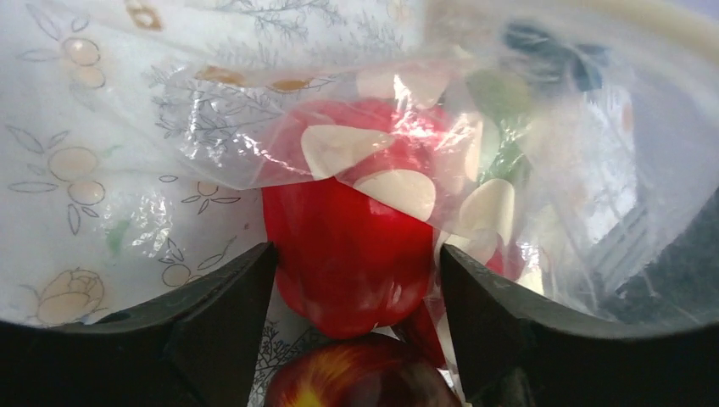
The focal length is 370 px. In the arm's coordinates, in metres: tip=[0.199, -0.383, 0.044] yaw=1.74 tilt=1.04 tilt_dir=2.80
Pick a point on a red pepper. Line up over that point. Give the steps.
Red pepper: pixel (353, 245)
Spot straight below the gripper: (356, 253)
Offset right in the image ≈ -0.015 m
Offset up in the image ≈ 0.007 m
Image right, in the arm's axes = (cos(yaw), sin(yaw)) = (cos(1.74), sin(1.74)) = (-0.168, 0.986)
Image up, in the arm's axes = (-sin(yaw), cos(yaw)) = (-0.986, -0.168)
Move = offset right × image right + offset up × image up = -0.015 × (-0.168, 0.986) + 0.007 × (-0.986, -0.168) = (-0.004, -0.016) m
New position = tip + move = (0.199, -0.383) + (-0.004, -0.016) = (0.195, -0.399) m
Length of the move = √((-0.004)² + (-0.016)²) = 0.016 m
Lined up to begin with (within 0.02 m)? 0.016 < 0.02, so yes
